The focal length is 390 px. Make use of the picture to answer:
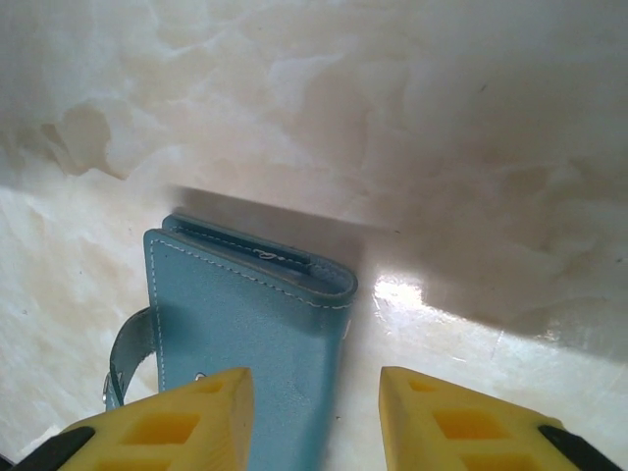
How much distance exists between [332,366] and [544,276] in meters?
0.059

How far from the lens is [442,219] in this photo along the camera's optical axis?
9.9cm

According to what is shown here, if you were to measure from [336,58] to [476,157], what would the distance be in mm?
42

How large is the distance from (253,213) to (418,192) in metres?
0.053

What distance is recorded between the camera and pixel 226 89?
11.3 centimetres

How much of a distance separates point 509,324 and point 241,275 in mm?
74

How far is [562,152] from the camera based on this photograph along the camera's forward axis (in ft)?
0.272

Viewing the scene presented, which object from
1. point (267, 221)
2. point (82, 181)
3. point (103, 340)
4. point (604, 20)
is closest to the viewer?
point (604, 20)

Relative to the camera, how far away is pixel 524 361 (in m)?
0.103

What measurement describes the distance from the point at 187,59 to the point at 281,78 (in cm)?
3.2

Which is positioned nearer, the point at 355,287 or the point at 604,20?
the point at 604,20

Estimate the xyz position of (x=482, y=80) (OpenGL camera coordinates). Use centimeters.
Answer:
(3.7, 3.5, -8.5)

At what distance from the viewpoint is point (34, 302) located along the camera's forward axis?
0.209 metres

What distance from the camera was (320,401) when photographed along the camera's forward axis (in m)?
0.112

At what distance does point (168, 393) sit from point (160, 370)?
81 mm

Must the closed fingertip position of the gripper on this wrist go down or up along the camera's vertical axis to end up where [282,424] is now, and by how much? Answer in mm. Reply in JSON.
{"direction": "down", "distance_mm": 23}

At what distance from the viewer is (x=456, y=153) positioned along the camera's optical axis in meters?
0.092

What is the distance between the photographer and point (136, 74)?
12.5 centimetres

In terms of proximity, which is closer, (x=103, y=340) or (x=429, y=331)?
(x=429, y=331)

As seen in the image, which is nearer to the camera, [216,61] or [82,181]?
[216,61]

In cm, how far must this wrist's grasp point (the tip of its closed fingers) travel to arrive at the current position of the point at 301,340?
1.5

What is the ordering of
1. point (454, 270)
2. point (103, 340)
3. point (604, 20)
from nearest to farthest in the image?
1. point (604, 20)
2. point (454, 270)
3. point (103, 340)

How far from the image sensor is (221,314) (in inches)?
4.68

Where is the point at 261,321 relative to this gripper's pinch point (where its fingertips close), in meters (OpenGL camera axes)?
(-0.016, 0.012, -0.018)

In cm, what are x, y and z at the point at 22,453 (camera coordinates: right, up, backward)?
(-23.1, -17.0, -30.3)

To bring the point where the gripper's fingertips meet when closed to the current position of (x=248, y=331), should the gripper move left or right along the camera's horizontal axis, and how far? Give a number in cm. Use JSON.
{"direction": "left", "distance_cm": 2.0}

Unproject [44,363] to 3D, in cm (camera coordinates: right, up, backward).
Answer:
(-16.2, -7.4, -22.9)
